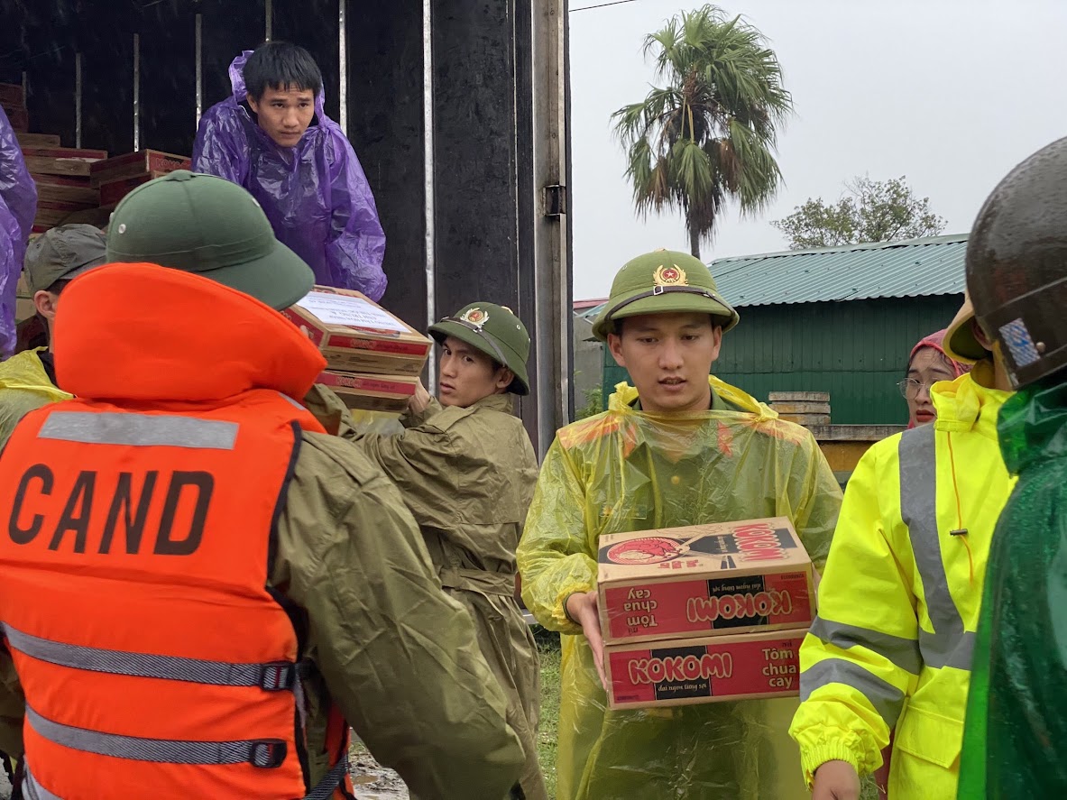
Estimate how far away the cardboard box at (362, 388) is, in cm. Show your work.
Opposite edges: (316, 382), (416, 389)
Real size ≈ 34.8 cm
Size in pixels = √((416 − 316)² + (389 − 382)²) = 100 px
Focal length ≈ 1150 px
Depth = focal length × real size / size in pixels = 1150 × 34.8 / 100 = 400.2 cm
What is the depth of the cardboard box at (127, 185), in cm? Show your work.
Opposite edges: (98, 190), (167, 173)
Real size ≈ 42.0 cm
Size in pixels = √((167 − 98)² + (190 − 173)²) = 71 px
Depth = focal length × real size / size in pixels = 1150 × 42.0 / 71 = 680.3 cm
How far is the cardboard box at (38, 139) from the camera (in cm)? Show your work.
Opposite edges: (17, 139), (61, 141)
Real size ≈ 28.2 cm
Size in pixels = √((61 − 17)² + (141 − 139)²) = 44 px
Depth = focal length × real size / size in pixels = 1150 × 28.2 / 44 = 737.0 cm
